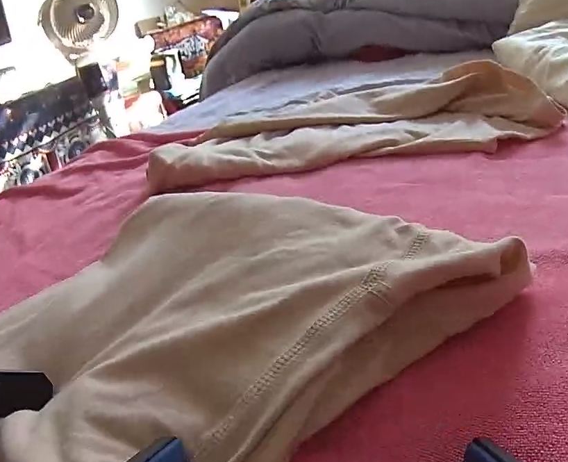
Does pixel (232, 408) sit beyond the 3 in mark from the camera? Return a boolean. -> true
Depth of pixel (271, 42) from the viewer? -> It's 1.157 m away.
